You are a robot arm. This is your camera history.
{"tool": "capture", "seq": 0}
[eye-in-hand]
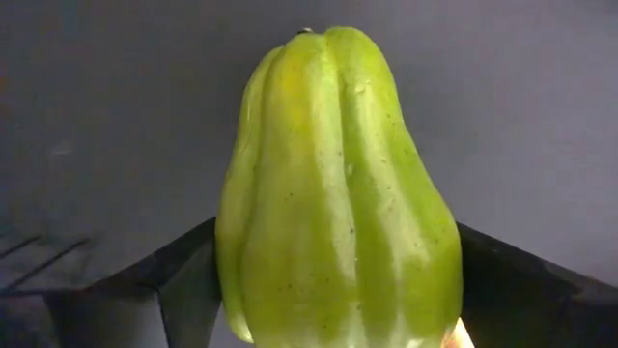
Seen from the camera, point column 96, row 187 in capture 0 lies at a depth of 18.8 centimetres.
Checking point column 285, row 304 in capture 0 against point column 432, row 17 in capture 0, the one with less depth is point column 285, row 304 in capture 0.
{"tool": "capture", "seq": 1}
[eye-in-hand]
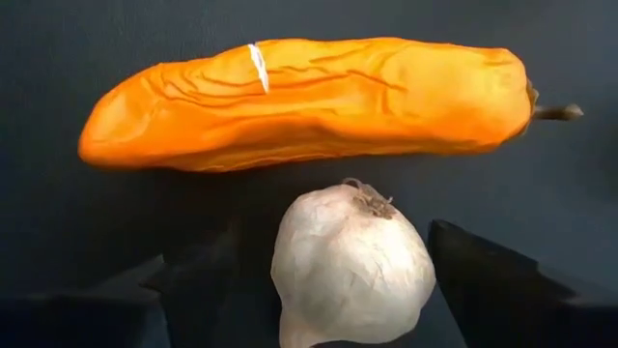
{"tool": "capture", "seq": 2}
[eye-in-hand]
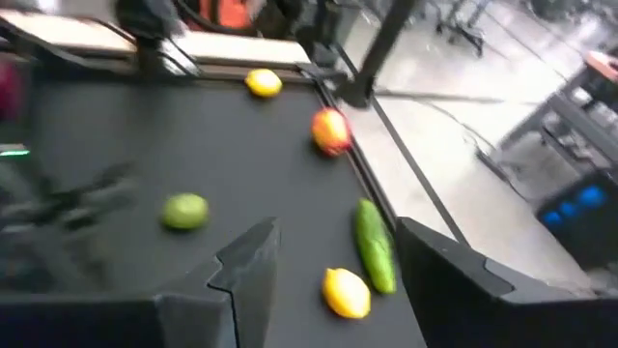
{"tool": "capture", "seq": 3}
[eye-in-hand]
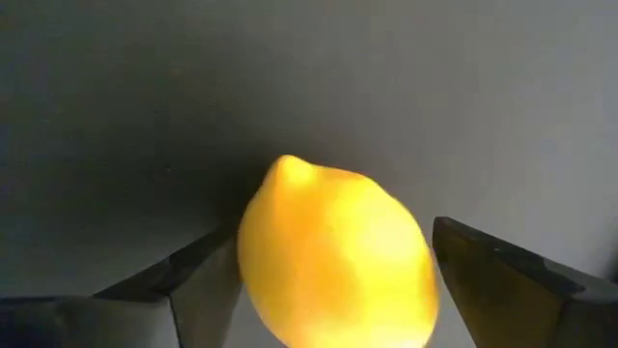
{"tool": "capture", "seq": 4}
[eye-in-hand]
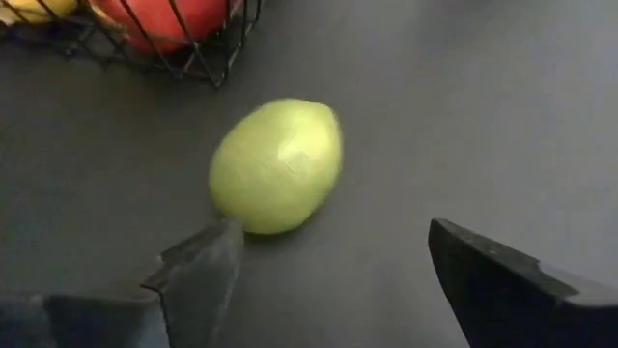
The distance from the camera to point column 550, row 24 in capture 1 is 13.1 centimetres.
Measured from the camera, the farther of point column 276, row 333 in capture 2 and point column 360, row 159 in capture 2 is point column 360, row 159 in capture 2.
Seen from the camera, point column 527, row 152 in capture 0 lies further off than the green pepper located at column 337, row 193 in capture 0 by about 8.8 centimetres.
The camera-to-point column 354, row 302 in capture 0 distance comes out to 7.4 centimetres.
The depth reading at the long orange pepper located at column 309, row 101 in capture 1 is 8.5 centimetres.
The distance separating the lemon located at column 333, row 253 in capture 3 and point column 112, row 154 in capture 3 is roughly 7.2 centimetres.
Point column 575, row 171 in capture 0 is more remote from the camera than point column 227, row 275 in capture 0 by 8.3 centimetres.
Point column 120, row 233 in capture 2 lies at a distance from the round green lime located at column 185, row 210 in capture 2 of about 9.2 centimetres.
